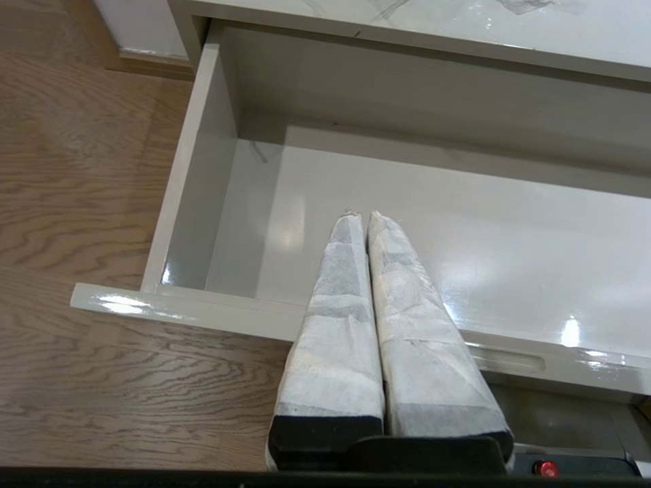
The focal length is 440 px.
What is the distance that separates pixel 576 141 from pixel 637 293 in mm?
202

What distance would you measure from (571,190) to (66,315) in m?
0.91

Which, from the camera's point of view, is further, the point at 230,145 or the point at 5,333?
the point at 5,333

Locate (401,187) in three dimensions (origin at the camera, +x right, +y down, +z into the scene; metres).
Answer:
(0.095, -0.072, 0.568)

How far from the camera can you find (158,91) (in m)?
1.05

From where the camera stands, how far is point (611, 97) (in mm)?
434

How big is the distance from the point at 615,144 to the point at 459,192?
18.4 cm

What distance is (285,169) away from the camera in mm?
571

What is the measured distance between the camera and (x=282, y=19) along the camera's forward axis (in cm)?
39.4

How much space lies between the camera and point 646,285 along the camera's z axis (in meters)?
0.54

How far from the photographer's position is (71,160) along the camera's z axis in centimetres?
98.7

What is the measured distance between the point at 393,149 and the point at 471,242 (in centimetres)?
15.7

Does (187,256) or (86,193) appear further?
(86,193)

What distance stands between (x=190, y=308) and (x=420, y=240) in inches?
11.76

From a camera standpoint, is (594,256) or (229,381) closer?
(594,256)

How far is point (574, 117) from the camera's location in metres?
0.48

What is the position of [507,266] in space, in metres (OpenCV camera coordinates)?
(0.222, 0.028, 0.543)

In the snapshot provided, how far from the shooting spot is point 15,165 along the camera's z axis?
979 mm

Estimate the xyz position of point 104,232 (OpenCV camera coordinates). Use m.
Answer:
(-0.472, -0.025, 0.938)

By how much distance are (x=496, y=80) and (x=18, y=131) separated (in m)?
1.04

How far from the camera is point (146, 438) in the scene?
0.82m
